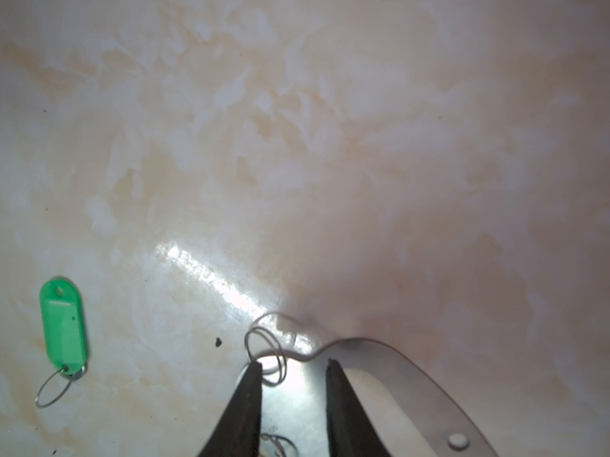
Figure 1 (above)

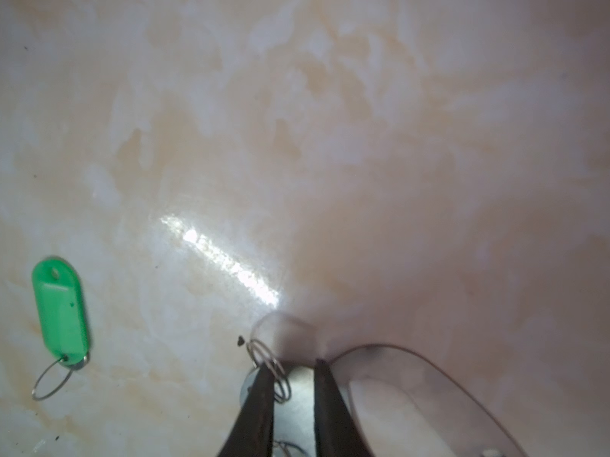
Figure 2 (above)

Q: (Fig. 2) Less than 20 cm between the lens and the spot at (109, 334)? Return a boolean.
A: True
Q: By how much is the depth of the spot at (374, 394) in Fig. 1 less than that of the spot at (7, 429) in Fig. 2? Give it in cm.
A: 3.5 cm
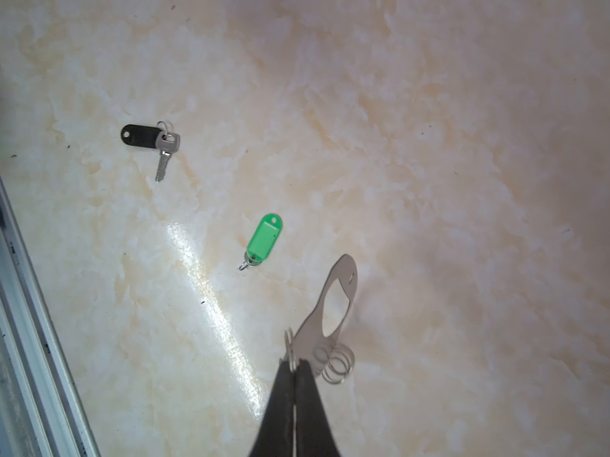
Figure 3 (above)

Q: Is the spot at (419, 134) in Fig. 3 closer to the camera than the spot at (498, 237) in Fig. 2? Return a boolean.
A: False
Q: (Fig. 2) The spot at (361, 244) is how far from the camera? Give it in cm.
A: 8.5 cm
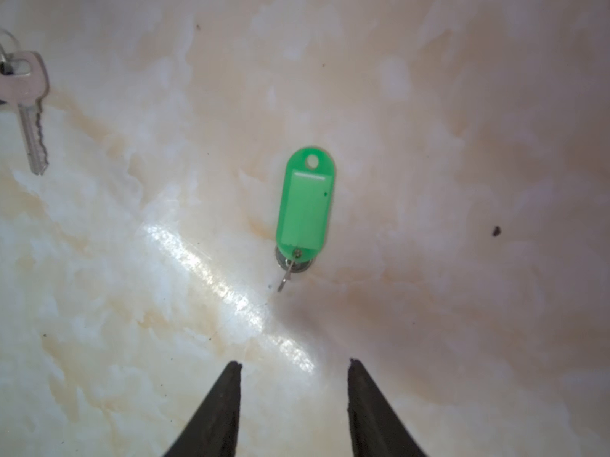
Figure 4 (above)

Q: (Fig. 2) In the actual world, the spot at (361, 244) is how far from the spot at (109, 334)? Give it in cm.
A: 11.9 cm
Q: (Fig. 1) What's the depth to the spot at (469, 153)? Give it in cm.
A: 9.0 cm
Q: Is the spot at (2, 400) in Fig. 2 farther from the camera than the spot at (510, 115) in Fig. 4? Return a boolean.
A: True
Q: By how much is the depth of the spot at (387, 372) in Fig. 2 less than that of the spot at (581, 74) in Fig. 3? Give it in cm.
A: 15.0 cm
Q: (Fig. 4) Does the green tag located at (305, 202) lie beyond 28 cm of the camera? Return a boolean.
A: False
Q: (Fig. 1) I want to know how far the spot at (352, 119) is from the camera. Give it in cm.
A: 9.2 cm
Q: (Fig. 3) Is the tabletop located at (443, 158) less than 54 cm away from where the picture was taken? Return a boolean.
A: True
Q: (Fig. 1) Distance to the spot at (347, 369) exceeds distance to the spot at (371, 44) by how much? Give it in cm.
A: 2.4 cm
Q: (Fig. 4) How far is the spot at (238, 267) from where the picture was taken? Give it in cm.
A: 12.4 cm
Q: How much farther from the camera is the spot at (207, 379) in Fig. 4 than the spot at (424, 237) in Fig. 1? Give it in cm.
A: 3.5 cm
